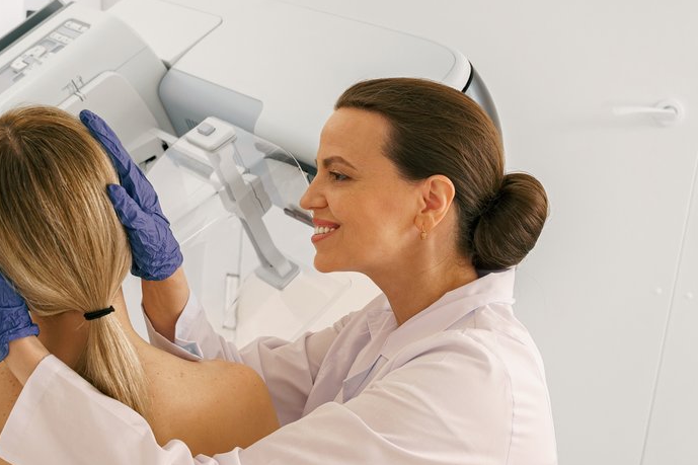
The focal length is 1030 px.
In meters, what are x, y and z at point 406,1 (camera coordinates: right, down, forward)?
(0.11, -0.45, 2.01)

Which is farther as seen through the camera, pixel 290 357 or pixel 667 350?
pixel 667 350

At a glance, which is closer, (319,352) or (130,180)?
(130,180)

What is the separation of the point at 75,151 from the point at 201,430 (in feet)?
1.11

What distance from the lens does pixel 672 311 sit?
218 centimetres

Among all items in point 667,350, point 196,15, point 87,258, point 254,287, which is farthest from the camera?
point 667,350

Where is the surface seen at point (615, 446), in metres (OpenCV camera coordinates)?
(0.53, 0.43, 2.28)

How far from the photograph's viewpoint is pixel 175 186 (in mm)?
1315

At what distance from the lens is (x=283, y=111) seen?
1.25 m

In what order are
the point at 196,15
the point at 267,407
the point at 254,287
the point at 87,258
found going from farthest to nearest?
the point at 254,287 > the point at 196,15 > the point at 267,407 > the point at 87,258

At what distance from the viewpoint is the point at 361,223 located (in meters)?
1.17

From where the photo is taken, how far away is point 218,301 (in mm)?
2052

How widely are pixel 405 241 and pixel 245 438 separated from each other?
281 millimetres

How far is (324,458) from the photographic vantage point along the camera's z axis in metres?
1.03

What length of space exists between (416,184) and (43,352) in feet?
1.43

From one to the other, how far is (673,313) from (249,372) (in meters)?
1.25

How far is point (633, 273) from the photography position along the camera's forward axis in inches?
84.7

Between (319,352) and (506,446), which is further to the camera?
(319,352)

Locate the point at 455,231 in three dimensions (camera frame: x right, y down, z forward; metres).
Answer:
(0.12, 0.00, 1.19)

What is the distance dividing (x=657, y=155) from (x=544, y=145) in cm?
20

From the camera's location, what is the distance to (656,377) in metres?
2.23

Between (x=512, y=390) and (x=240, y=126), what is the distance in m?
0.44

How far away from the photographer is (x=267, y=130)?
1.25 meters
